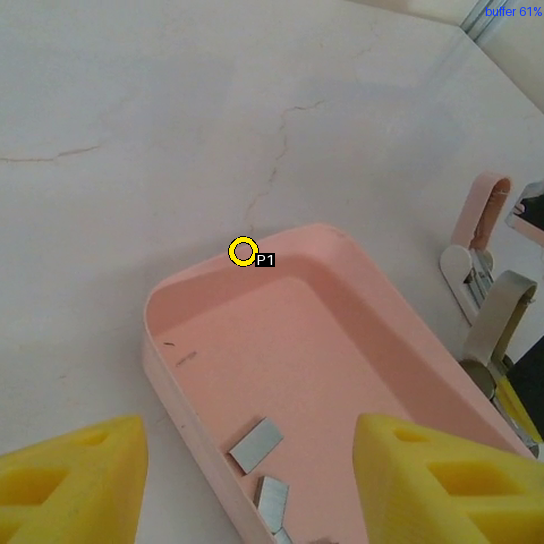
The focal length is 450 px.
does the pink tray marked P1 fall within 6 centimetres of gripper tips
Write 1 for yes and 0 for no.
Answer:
0
